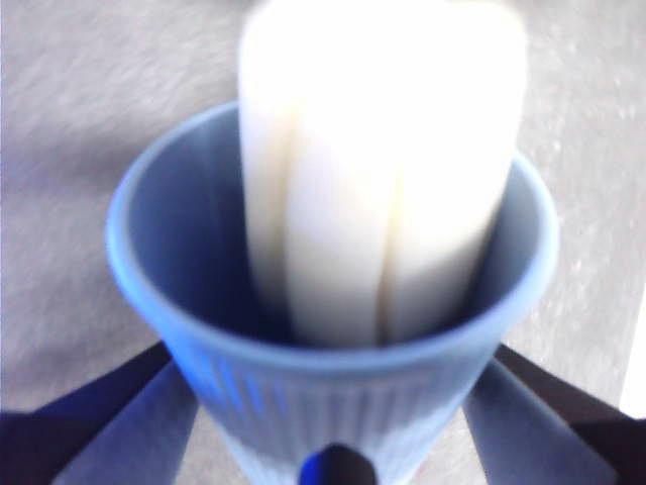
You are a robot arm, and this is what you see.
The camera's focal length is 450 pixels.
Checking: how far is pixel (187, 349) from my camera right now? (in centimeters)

Roughly 7.4 centimeters.

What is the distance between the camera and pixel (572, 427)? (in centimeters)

Roughly 7.8 centimeters.

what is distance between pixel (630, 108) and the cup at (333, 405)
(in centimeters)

Roughly 36.5 centimeters.

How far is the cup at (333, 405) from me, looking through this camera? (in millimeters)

Roughly 70 millimeters.

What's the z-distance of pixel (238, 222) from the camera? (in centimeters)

Roughly 11.8 centimeters.

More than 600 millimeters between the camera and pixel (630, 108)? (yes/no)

No.

